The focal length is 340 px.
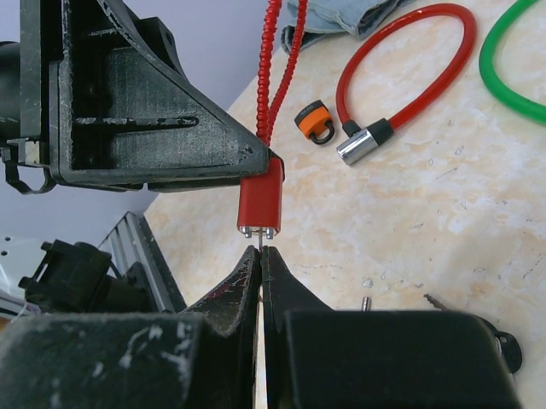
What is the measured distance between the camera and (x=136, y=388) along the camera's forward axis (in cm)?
2.9

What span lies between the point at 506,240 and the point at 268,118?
0.658 ft

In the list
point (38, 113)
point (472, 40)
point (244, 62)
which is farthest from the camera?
point (244, 62)

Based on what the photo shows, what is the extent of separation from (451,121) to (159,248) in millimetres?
464

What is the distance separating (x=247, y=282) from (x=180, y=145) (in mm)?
72

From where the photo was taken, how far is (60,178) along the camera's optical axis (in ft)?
0.437

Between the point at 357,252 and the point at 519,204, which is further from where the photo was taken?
the point at 357,252

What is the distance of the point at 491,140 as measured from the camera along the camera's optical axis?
0.935 ft

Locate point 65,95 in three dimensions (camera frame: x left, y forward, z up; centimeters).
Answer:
(8.3, 13.2, 4.5)

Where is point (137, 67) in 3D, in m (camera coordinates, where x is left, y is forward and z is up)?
(0.059, 0.144, 0.061)

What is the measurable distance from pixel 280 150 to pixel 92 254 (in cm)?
28.9

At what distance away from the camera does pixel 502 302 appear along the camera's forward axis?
21.8 centimetres

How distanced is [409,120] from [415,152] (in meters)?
0.045

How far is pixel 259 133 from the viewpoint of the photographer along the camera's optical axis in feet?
0.482

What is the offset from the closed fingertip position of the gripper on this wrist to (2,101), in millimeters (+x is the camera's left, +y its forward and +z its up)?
(121, 4, 69)

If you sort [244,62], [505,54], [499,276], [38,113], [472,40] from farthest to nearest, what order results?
[244,62], [472,40], [505,54], [499,276], [38,113]

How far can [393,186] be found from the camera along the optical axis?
326mm

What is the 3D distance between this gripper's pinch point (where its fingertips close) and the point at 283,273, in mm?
43

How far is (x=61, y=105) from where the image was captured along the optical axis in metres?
0.132

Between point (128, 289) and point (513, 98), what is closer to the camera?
point (513, 98)

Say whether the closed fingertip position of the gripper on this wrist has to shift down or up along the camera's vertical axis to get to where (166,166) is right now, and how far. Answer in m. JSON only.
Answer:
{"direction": "up", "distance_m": 0.037}

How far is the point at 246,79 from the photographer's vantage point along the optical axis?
75.8 cm

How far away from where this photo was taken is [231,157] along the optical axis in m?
0.138

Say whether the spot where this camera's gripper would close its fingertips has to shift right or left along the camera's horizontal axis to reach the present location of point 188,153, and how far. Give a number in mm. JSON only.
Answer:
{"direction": "left", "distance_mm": 32}

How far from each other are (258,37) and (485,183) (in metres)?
0.624

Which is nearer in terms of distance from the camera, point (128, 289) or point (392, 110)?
point (392, 110)

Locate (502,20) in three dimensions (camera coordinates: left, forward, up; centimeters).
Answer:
(-23.4, 33.8, 19.2)
